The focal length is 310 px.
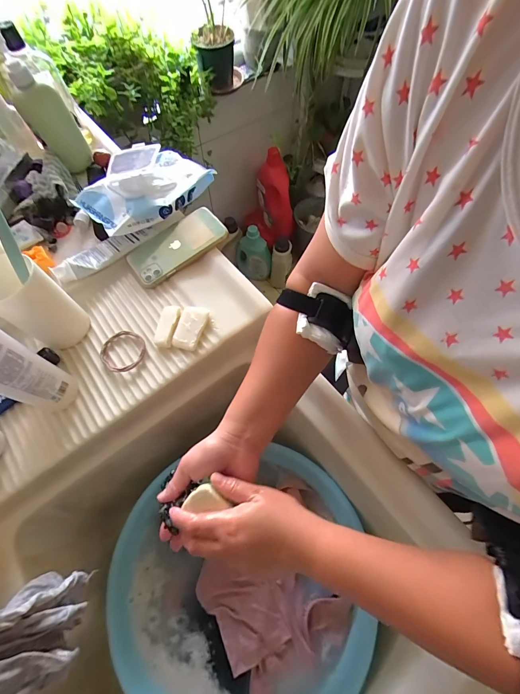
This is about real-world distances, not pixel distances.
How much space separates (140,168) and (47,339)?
311mm

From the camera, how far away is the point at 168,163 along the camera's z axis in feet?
1.797

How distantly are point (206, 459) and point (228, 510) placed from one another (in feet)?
0.179

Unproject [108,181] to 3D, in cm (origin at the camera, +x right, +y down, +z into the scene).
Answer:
(-23.4, -25.5, 48.2)

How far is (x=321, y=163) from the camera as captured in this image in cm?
146.8

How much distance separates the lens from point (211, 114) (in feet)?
3.651

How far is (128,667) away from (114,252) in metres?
0.547

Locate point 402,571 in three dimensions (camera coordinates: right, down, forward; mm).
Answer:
(115, 182, 253)

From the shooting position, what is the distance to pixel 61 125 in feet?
1.712

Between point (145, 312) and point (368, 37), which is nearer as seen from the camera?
point (145, 312)

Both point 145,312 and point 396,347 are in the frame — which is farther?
point 145,312

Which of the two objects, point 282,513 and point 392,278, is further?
point 282,513

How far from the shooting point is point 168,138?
3.298 feet

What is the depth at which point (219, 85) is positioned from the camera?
3.544 ft

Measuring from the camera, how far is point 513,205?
17.0cm

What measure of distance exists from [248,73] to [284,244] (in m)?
0.673

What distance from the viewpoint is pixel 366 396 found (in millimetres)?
342

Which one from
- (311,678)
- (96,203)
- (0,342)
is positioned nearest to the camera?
(0,342)

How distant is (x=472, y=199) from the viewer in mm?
179

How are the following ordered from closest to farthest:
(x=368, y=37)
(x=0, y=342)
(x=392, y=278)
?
(x=392, y=278), (x=0, y=342), (x=368, y=37)

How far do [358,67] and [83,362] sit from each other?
4.478 feet

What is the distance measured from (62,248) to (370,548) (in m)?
0.579

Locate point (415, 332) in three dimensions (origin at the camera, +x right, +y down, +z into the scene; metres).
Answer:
(0.114, -0.010, 0.229)
